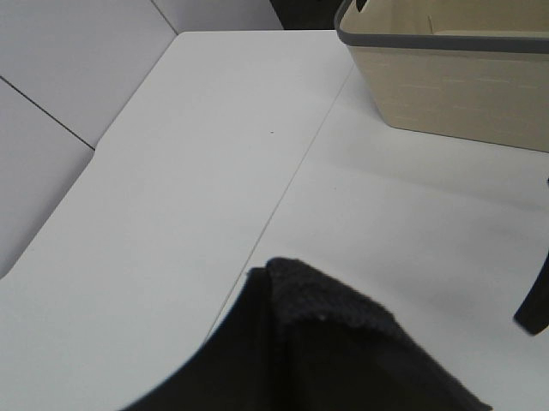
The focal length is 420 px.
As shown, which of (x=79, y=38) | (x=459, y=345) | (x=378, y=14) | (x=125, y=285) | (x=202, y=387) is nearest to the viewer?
(x=202, y=387)

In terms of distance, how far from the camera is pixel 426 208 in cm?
59.7

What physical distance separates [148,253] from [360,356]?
76.6cm

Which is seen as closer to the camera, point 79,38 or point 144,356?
point 144,356

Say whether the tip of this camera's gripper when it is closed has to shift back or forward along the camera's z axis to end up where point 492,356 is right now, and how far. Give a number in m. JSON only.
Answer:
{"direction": "forward", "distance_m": 0.354}

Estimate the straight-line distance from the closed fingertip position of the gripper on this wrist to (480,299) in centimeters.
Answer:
47.2

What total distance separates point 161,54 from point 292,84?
45.9 centimetres

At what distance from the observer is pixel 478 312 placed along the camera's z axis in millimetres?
503

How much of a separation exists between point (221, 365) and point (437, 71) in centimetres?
52.5

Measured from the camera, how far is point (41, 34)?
34.82 inches

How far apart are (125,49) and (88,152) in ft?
0.888

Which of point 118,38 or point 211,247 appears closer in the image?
point 211,247

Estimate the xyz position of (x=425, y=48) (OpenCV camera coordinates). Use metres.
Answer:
(0.178, -0.161, 0.495)

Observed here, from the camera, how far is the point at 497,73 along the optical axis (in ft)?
1.568

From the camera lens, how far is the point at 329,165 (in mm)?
711

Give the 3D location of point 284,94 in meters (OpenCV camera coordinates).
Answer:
(0.023, -0.187, 0.856)

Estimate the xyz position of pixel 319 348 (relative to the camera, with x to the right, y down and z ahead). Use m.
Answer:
(0.008, 0.029, 0.077)

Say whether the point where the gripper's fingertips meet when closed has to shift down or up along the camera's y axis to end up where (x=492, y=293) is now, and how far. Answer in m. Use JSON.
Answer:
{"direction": "down", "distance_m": 0.095}

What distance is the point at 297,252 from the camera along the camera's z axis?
65.3cm

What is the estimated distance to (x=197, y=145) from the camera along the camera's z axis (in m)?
0.894

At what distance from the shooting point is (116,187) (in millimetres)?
943

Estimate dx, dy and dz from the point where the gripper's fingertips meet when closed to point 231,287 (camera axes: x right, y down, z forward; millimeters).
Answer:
(-66, 128, 553)

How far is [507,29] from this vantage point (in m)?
0.685

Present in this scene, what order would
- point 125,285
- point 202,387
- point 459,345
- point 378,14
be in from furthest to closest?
point 125,285
point 378,14
point 459,345
point 202,387

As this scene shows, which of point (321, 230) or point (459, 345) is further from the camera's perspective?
point (321, 230)

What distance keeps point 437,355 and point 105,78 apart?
0.916 metres

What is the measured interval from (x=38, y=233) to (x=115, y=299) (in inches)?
13.27
